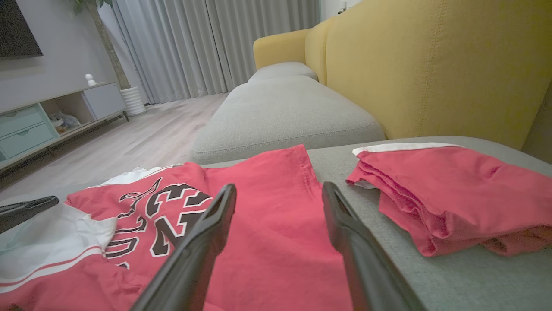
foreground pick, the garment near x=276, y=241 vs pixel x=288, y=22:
the garment near x=276, y=241
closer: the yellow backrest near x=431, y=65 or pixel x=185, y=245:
pixel x=185, y=245
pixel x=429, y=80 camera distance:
44 centimetres
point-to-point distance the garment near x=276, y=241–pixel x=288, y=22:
358 centimetres
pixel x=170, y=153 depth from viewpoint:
149 centimetres
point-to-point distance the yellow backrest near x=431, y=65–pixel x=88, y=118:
290 centimetres
